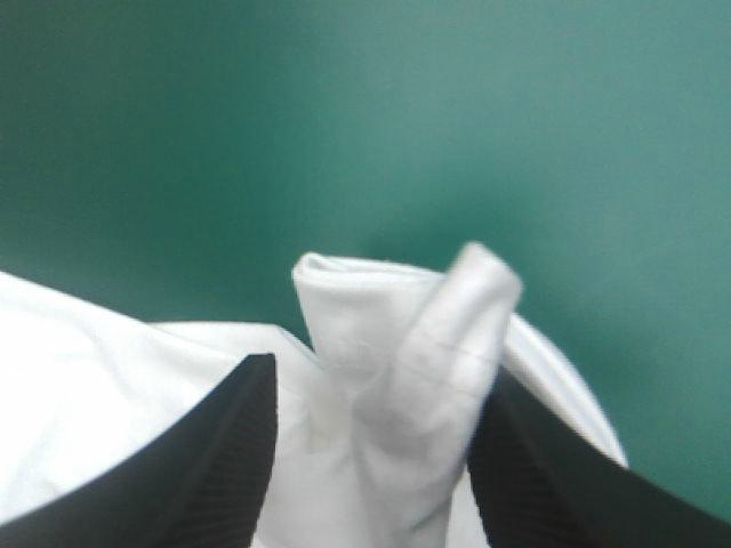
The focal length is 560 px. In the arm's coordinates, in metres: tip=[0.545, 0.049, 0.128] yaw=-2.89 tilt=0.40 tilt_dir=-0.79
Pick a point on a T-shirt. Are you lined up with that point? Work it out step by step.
T-shirt: pixel (388, 309)
Going straight down, the gripper lands at: (370, 395)
Offset right in the image ~ 0.001 m
Offset up in the image ~ 0.017 m
Image right, in the arm's axes = (cos(yaw), sin(yaw)) = (cos(-2.89), sin(-2.89)) = (-0.969, -0.249)
Image up, in the arm's axes = (-sin(yaw), cos(yaw)) = (0.249, -0.969)
Move = offset right * image right + offset up * image up = 0.001 * (-0.969, -0.249) + 0.017 * (0.249, -0.969) = (0.003, -0.017) m
New position = tip + move = (0.545, 0.049) + (0.003, -0.017) = (0.548, 0.032) m
Length of the move = sqrt(0.003**2 + (-0.017)**2) = 0.017 m
Lined up (within 0.02 m)? 0.017 < 0.02, so yes
